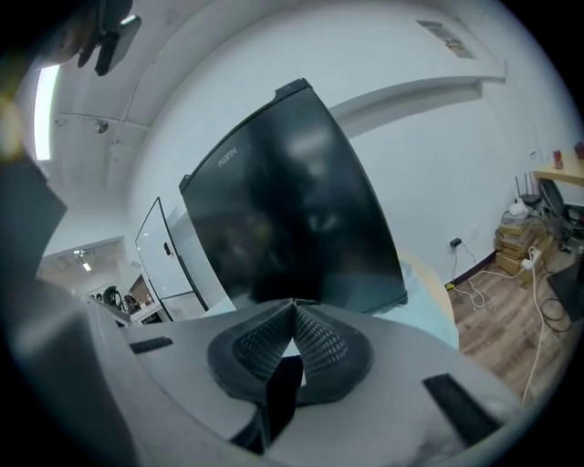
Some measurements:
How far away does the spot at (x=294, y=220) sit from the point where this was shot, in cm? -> Approximately 22.5 centimeters.
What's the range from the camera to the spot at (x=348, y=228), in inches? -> Looks like 8.1 inches.
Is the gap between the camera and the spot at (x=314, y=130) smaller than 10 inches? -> yes
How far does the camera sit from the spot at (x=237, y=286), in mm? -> Roughly 305 millimeters.
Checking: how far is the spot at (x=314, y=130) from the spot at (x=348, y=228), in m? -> Just about 0.163 meters.
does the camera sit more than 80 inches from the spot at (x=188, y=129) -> no
